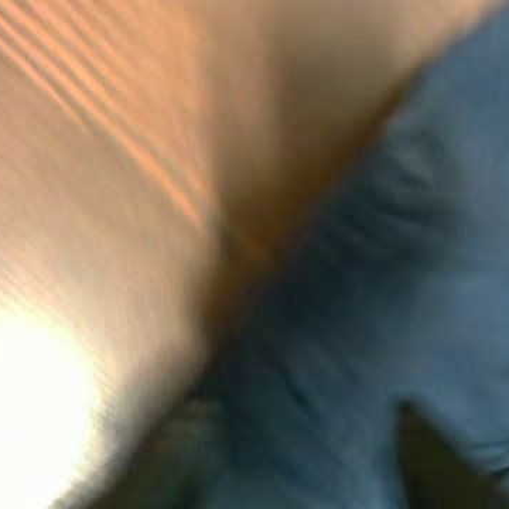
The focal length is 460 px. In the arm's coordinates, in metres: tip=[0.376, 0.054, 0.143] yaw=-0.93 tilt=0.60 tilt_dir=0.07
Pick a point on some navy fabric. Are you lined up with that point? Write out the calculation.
Navy fabric: pixel (487, 294)
Going straight down, the gripper lands at: (195, 327)
Error right in the picture ≈ 0.182 m
Error up in the picture ≈ 0.016 m
Picture right, in the arm's axes = (cos(yaw), sin(yaw)) = (cos(-0.93), sin(-0.93)) = (0.598, -0.802)
Picture up, in the arm's axes = (-sin(yaw), cos(yaw)) = (0.802, 0.598)
Move = error right × picture right + error up × picture up = 0.182 × (0.598, -0.802) + 0.016 × (0.802, 0.598) = (0.122, -0.136) m
New position = tip + move = (0.376, 0.054) + (0.122, -0.136) = (0.498, -0.082) m
Length of the move = √(0.122² + (-0.136)²) = 0.183 m
Lined up (within 0.02 m)? 0.183 ≥ 0.02, so no
